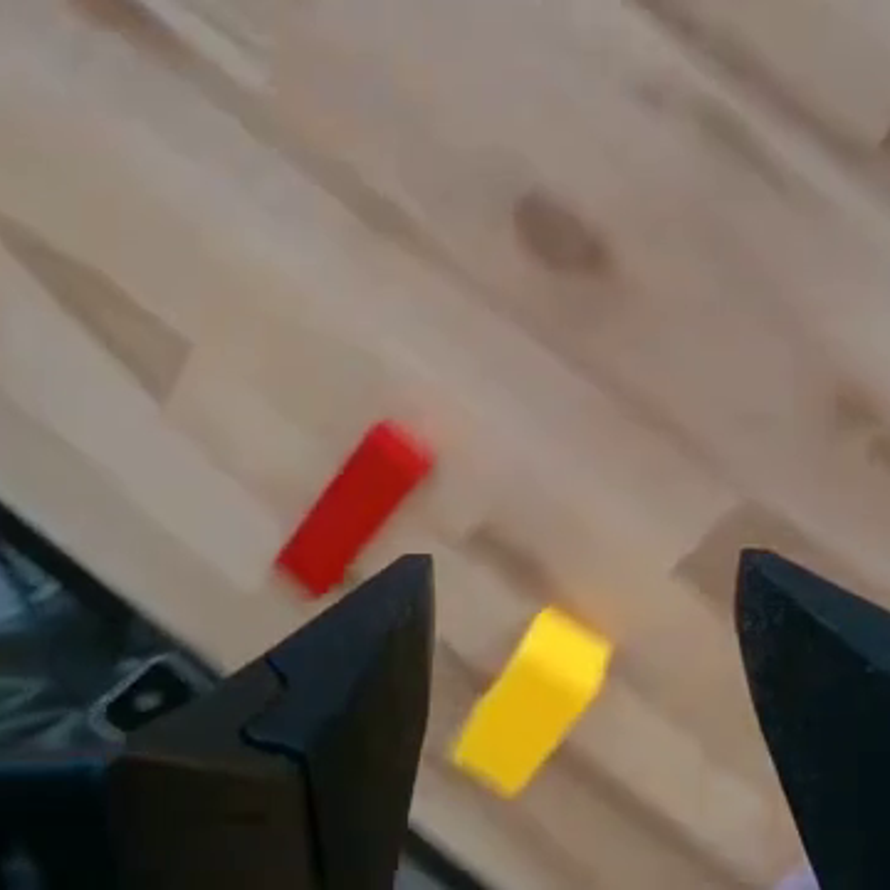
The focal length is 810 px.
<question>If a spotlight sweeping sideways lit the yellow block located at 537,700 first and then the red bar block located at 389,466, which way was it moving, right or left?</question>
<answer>left</answer>
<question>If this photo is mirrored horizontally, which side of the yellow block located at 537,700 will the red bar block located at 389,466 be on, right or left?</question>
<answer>right</answer>
